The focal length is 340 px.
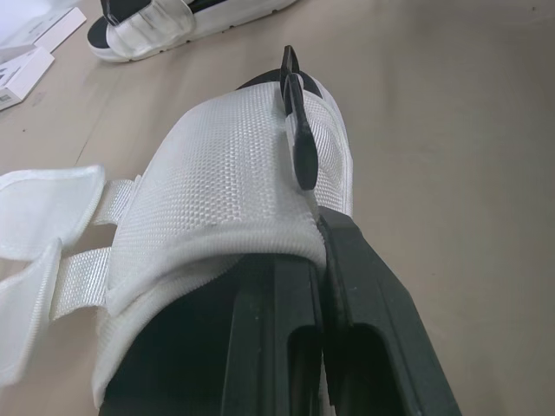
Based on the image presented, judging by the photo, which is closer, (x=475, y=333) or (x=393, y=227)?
(x=475, y=333)

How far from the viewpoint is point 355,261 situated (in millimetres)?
67

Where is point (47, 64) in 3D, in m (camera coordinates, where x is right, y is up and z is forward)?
(-0.340, 0.209, 0.496)

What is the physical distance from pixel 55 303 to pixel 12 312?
0.018 m

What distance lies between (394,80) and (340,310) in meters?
0.171

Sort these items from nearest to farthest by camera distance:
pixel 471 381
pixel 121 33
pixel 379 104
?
pixel 471 381 → pixel 379 104 → pixel 121 33

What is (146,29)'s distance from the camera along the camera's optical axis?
329 mm

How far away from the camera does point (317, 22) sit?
0.270m

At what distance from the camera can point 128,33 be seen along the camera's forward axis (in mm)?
333

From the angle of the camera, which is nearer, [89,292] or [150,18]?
[89,292]

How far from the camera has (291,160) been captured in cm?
8.5

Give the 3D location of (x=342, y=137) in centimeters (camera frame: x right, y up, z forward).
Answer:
(2.9, 3.2, 15.6)

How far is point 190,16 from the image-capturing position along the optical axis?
12.54 inches

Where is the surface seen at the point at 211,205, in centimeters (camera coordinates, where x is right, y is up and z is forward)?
(-1.6, 0.0, 8.2)

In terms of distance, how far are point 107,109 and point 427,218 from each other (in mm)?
316

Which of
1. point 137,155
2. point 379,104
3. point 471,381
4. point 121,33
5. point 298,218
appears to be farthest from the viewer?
point 121,33

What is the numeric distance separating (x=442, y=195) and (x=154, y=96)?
0.262 metres

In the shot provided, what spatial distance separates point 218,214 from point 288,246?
20 millimetres

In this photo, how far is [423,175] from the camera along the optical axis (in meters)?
0.150

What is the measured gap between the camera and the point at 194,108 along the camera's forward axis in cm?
14.6

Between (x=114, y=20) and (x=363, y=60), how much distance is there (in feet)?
0.843

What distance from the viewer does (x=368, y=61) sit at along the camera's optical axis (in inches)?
8.44

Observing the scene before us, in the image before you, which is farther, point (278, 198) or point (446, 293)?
point (446, 293)
